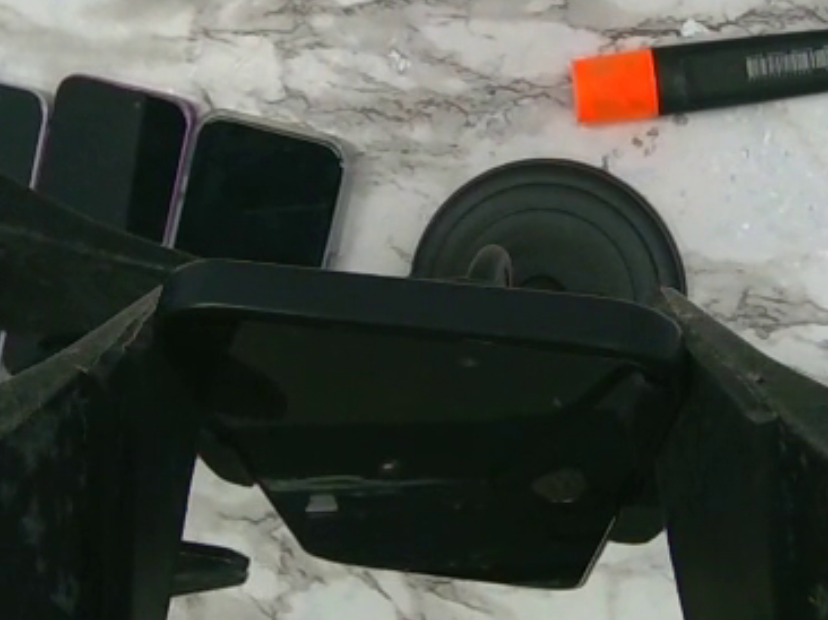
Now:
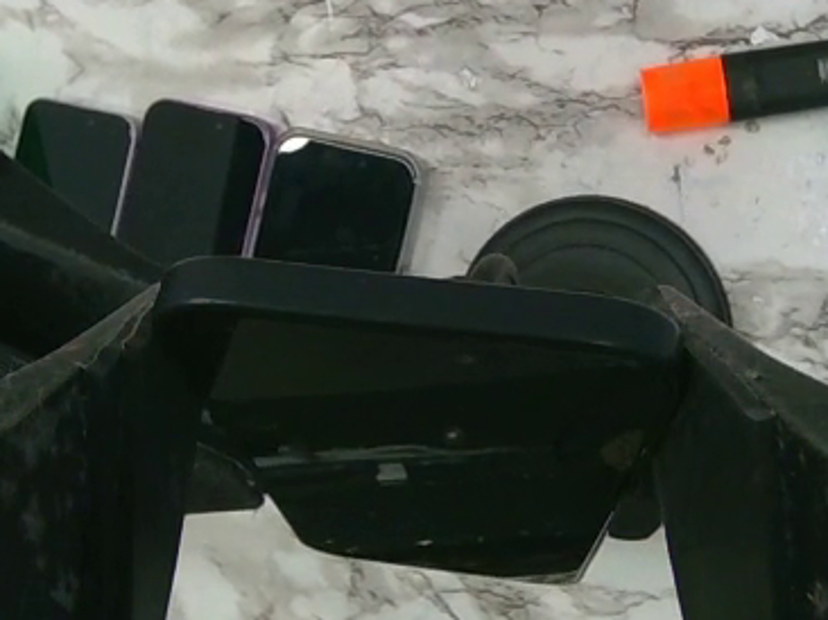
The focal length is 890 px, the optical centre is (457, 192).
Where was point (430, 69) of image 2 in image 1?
[358, 50]
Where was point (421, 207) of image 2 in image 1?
[349, 192]
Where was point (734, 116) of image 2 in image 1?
[663, 109]
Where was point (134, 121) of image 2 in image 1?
[45, 96]
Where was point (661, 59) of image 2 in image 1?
[592, 49]
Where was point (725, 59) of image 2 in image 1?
[655, 52]
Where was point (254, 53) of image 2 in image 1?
[172, 26]
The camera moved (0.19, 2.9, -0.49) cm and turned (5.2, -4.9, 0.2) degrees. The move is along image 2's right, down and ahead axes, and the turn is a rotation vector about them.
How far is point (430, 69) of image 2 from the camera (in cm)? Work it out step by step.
Same point in image 1: (358, 50)
Lens distortion: small
Without the rotation = (358, 50) rotated by (-5.2, 4.9, -0.2) degrees = (435, 133)
Disparity in y = 133 - 69 = 64 px
Pixels from centre = 133 - 192 = -59 px
Depth = (focal length * move down - pixels from centre * move ahead) / disparity = (890 * 2.9 - (-59) * (-0.49)) / 64 = (2581 - 28.91) / 64 = 2552.09 / 64 = 39.9 cm
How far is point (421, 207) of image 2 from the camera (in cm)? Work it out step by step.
Same point in image 1: (349, 192)
Lens distortion: small
Without the rotation = (349, 192) rotated by (-5.2, 4.9, -0.2) degrees = (426, 273)
Disparity in y = 273 - 207 = 66 px
Pixels from centre = 273 - 192 = 81 px
Depth = (focal length * move down - pixels from centre * move ahead) / disparity = (890 * 2.9 - 81 * (-0.49)) / 66 = (2581 - (-39.69)) / 66 = 2620.69 / 66 = 39.7 cm
